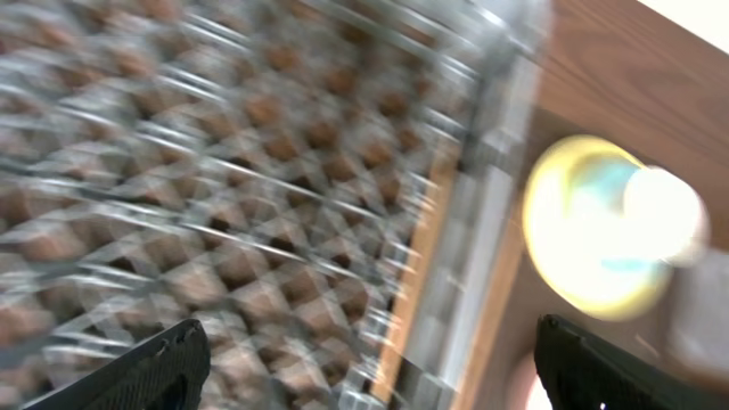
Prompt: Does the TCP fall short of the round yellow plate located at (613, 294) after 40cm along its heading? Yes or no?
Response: No.

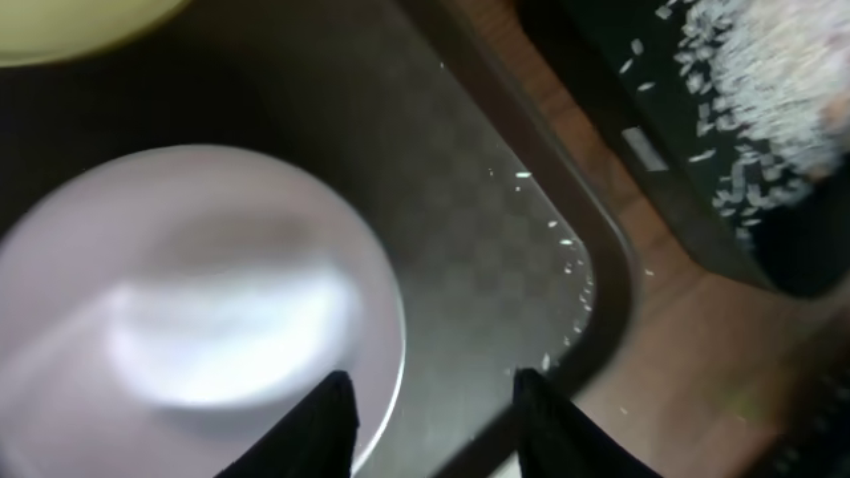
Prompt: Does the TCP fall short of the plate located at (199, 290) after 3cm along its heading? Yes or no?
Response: Yes.

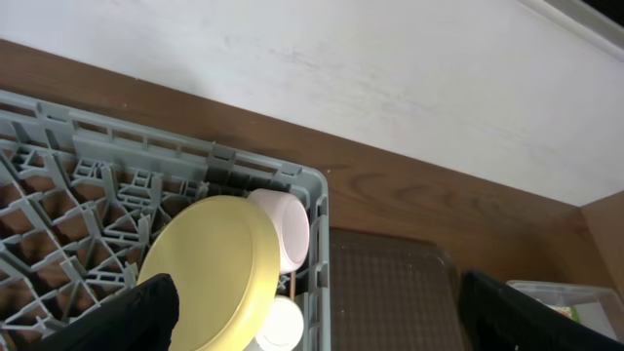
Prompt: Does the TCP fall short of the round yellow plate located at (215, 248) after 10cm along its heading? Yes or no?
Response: Yes.

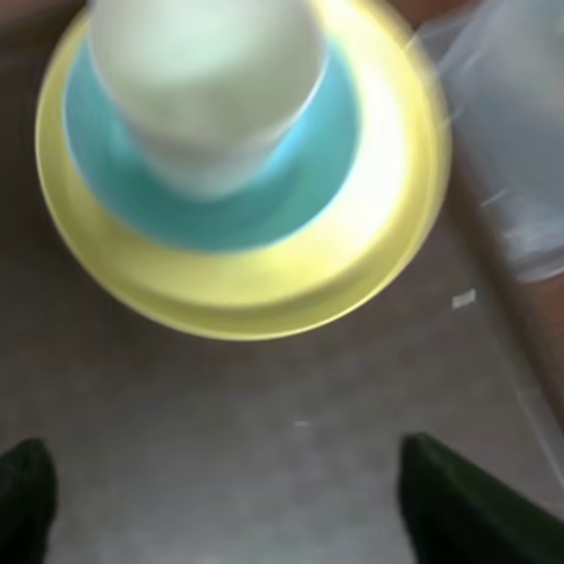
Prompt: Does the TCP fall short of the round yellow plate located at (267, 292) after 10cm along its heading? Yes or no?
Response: Yes.

